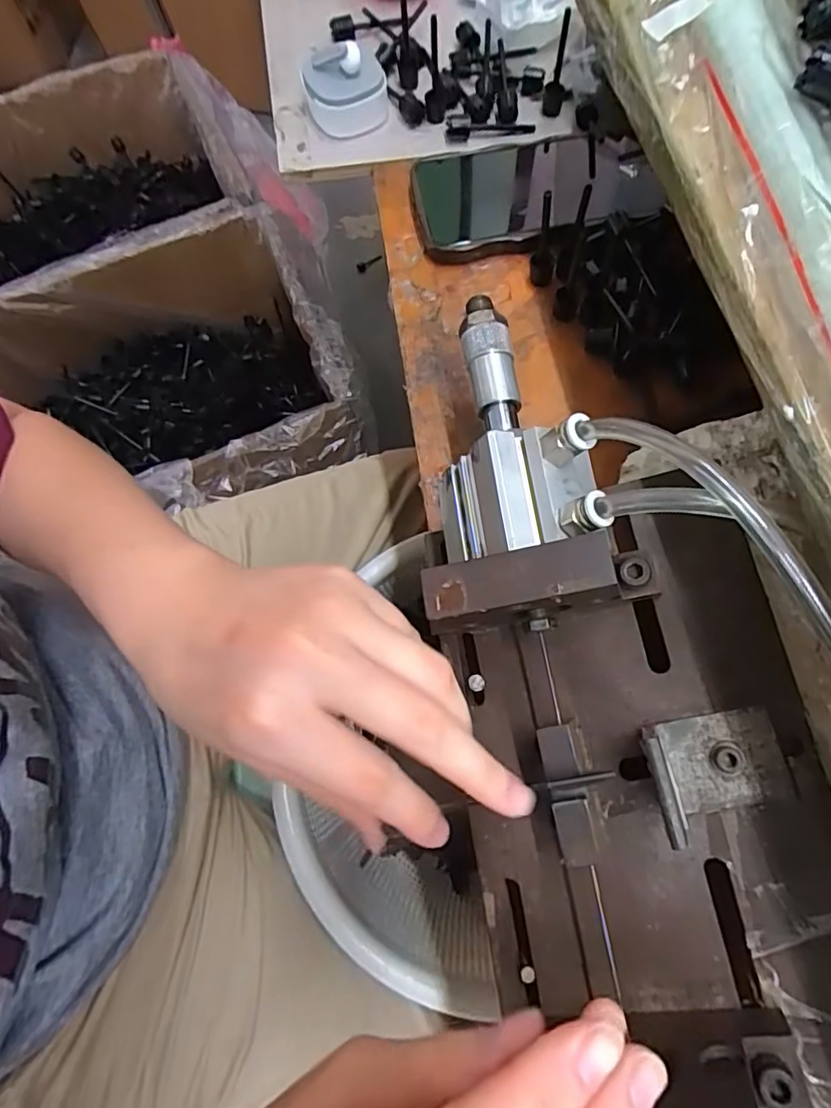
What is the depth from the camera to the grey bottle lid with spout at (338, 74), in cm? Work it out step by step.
Opposite edges: (301, 74), (384, 74)
Real size across the view: about 5.7 cm
Size in the image = 384 - 301 = 83 px
Focal length: about 560 px
Depth = focal length * real size / size in the image = 560 * 5.7 / 83 = 38.5 cm
